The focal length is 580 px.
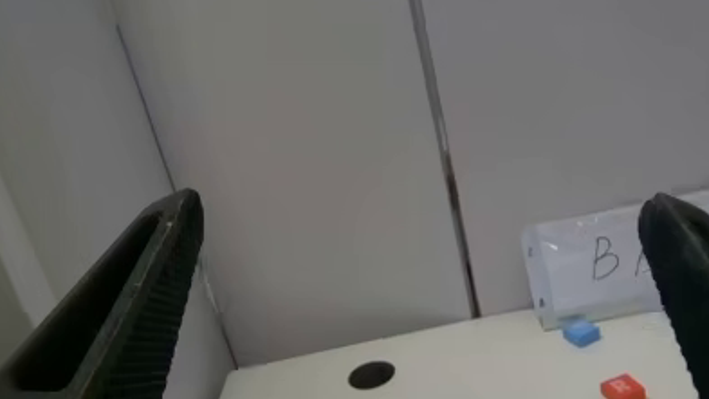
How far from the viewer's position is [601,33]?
675 millimetres

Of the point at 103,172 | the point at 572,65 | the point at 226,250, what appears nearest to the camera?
the point at 103,172

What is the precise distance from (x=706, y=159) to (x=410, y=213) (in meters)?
0.375

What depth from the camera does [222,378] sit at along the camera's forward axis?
30.58 inches

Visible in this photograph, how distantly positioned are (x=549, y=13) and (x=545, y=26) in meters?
0.014

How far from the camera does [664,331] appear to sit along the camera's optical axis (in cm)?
64.8

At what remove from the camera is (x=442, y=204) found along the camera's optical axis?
736 mm

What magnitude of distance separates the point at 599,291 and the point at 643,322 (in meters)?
0.060

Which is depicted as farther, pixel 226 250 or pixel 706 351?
pixel 226 250

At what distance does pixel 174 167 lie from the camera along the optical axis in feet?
2.408

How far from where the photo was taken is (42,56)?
541 millimetres

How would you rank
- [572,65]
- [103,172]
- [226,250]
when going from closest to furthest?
[103,172] < [572,65] < [226,250]

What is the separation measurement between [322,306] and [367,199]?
0.535 feet

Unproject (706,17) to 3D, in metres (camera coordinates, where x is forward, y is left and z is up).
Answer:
(0.669, -0.407, 0.211)

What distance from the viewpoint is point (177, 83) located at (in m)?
0.704

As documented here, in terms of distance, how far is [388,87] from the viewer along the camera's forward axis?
69.8 cm

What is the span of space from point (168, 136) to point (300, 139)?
161mm

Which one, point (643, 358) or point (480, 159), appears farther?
point (480, 159)

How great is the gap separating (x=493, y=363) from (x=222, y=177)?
1.314ft

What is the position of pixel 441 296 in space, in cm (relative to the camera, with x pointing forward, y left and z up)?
(77.2, -11.7, -13.1)

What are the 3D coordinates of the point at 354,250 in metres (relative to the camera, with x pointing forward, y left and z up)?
(0.760, -0.001, -0.066)

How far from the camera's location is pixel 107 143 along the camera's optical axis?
61.3 cm
